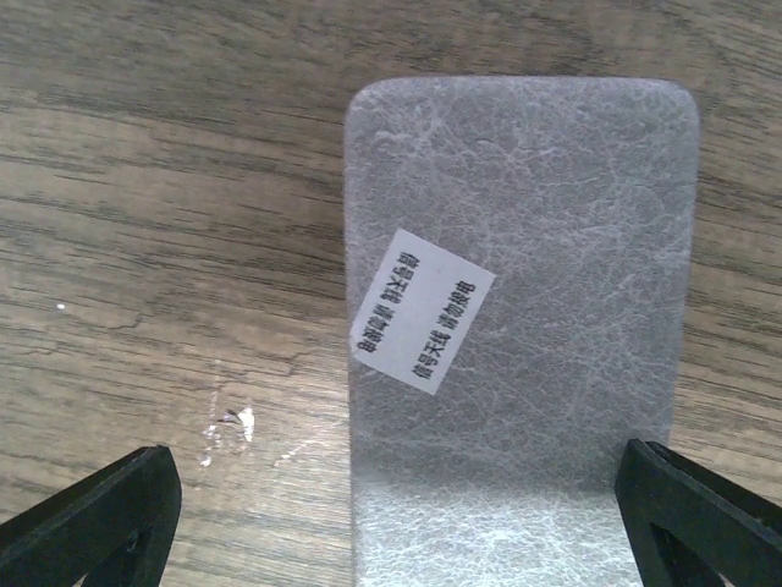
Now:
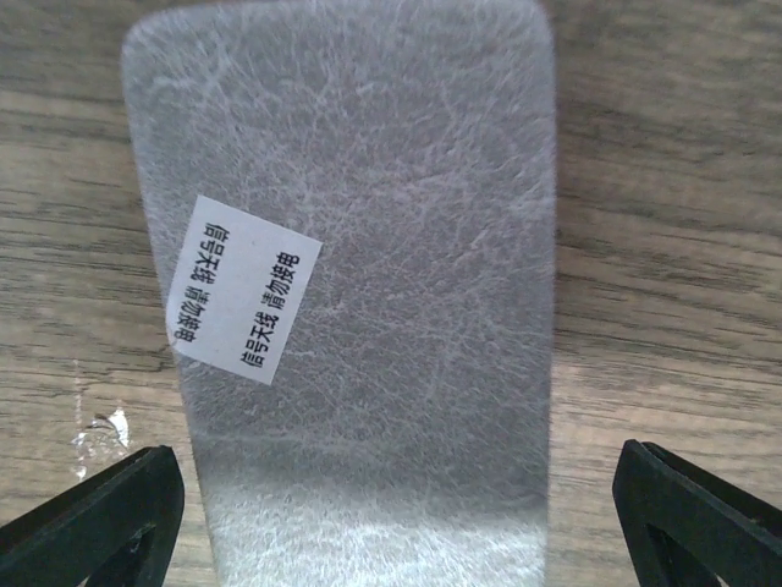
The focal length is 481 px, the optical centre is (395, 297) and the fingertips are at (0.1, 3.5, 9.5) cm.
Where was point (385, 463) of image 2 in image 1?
[523, 473]
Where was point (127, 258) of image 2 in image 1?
[277, 275]
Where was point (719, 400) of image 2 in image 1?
out of view
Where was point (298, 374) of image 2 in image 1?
[459, 387]
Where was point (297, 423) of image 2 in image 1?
[452, 431]
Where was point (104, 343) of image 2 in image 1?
[246, 346]
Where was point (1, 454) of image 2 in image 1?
[142, 437]
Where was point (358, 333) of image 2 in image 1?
[515, 354]
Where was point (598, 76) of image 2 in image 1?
[704, 148]
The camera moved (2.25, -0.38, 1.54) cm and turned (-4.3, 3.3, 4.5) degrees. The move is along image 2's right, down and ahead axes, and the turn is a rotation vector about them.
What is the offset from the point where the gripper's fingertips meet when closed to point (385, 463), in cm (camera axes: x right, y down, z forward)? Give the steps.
Match in image 1: (523, 473)
Lens distortion: small
Corrected for the turn = (523, 473) rotated by (4.3, -3.3, -4.5) degrees = (503, 422)
Parallax in x = 503 - 385 = 118 px
Pixels from centre = 503 - 395 = 108 px
Depth = (focal length · move right - pixels from centre · move ahead) / parallax = (481 · 2.25 - 108 · 1.54) / 118 = (1082.25 - 166.32) / 118 = 915.93 / 118 = 7.8 cm
Right of the camera = (x - centre x) · depth / focal length = (385 - 395) · 7.8 / 481 = -0.2 cm
Down from the camera = (y - centre y) · depth / focal length = (463 - 297) · 7.8 / 481 = 2.7 cm
From the fingertips = (right, down, depth) - fingertips = (-0.2, 2.7, 7.8) - (0.1, 3.5, 9.5) = (-0.3, -0.8, -1.7) cm
Would the fingertips close on that exact spot? maybe
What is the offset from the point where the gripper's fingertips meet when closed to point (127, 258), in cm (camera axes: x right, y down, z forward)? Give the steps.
Match in image 1: (277, 275)
Lens distortion: small
Corrected for the turn = (277, 275) rotated by (4.3, -3.3, -4.5) degrees = (244, 249)
Parallax in x = 244 - 127 = 117 px
Pixels from centre = 244 - 395 = -151 px
Depth = (focal length · move right - pixels from centre · move ahead) / parallax = (481 · 2.25 - (-151) · 1.54) / 117 = (1082.25 - (-232.54)) / 117 = 1314.79 / 117 = 11.2 cm
Right of the camera = (x - centre x) · depth / focal length = (127 - 395) · 11.2 / 481 = -6.2 cm
Down from the camera = (y - centre y) · depth / focal length = (258 - 297) · 11.2 / 481 = -0.9 cm
From the fingertips = (right, down, depth) - fingertips = (-6.2, -0.9, 11.2) - (0.1, 3.5, 9.5) = (-6.3, -4.4, 1.7) cm
Would the fingertips close on that exact spot? no
